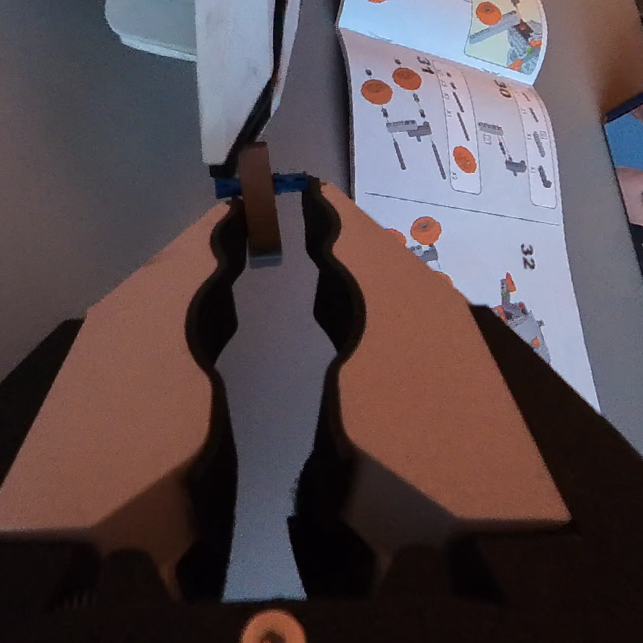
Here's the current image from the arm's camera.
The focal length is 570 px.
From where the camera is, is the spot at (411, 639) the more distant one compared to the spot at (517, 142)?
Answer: no
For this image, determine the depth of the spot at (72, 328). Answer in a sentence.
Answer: From the lens, the spot at (72, 328) is about 91 millimetres away.
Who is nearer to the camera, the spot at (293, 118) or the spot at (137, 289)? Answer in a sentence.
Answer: Comparing the spot at (293, 118) and the spot at (137, 289), the smaller distance from the camera belongs to the spot at (137, 289).
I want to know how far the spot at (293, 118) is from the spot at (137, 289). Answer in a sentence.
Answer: distance from the spot at (293, 118) to the spot at (137, 289) is roughly 151 millimetres
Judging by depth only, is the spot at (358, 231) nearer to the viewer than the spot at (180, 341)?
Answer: no
